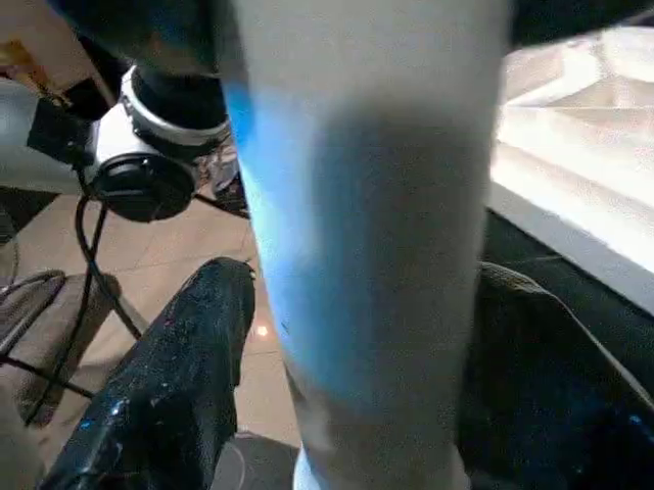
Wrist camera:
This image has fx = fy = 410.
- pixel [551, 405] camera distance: 63 mm
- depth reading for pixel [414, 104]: 46 mm
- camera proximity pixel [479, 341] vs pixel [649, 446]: pixel [649, 446]
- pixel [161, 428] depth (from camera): 54 mm
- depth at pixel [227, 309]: 72 mm
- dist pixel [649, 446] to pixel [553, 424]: 12 mm
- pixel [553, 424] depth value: 62 mm
